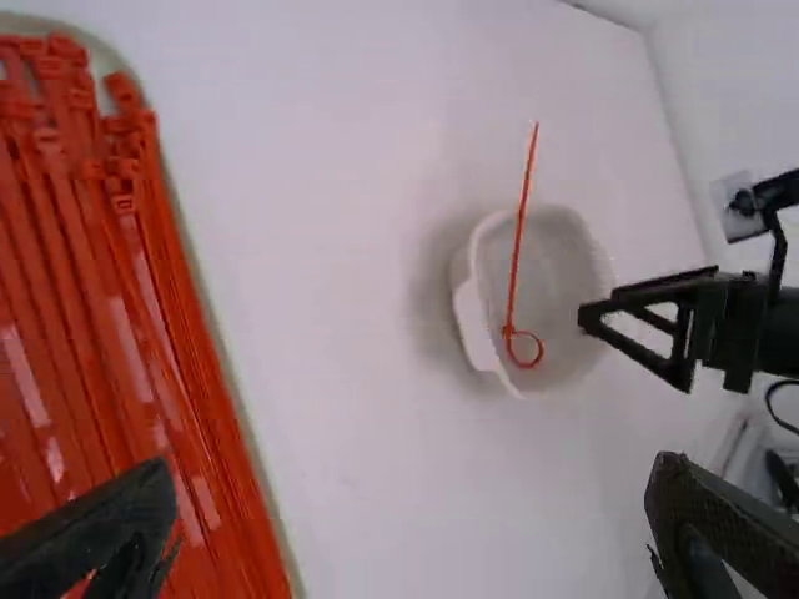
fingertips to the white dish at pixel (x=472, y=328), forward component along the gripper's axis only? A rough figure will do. That'd be 21 cm.
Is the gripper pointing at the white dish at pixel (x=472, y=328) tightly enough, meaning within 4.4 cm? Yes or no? no
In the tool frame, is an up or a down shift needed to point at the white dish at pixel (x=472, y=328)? It's down in the gripper's frame.
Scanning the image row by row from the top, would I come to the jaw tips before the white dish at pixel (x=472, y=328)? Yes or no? No.
